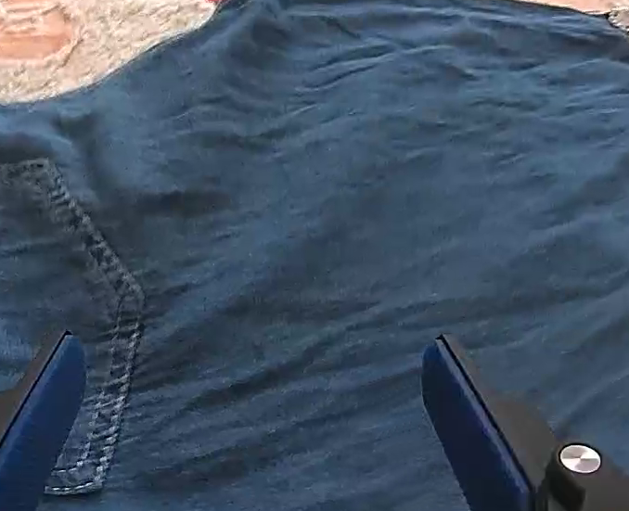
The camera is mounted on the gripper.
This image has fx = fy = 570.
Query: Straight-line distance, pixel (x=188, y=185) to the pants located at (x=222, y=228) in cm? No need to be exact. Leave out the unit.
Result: 2
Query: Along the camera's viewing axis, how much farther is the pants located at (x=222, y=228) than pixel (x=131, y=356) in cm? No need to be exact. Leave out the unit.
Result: 3
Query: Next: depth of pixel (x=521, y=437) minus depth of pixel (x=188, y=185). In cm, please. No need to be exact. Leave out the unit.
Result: -8
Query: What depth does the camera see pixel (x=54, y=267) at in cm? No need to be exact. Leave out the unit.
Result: 14
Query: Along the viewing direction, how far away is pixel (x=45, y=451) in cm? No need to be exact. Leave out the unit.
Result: 9
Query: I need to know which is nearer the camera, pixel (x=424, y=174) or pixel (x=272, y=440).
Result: pixel (x=272, y=440)
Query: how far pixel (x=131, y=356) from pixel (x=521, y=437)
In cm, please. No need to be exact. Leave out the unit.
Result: 9
